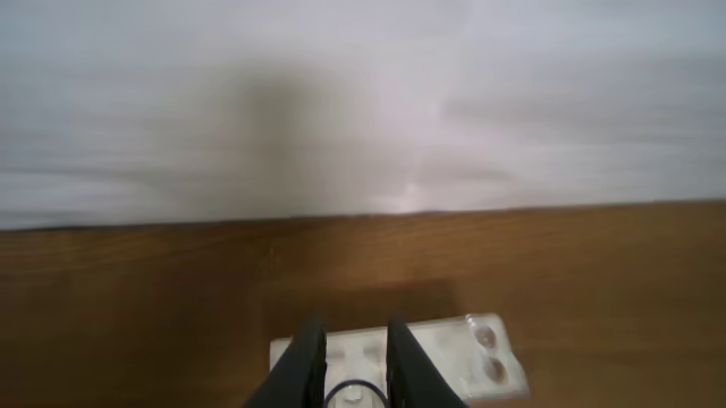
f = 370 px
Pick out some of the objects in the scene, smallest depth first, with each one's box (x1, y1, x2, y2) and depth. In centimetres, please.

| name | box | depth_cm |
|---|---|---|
| white cloth | [0, 0, 726, 229] | 27.2 |
| white power strip | [270, 314, 529, 408] | 27.4 |

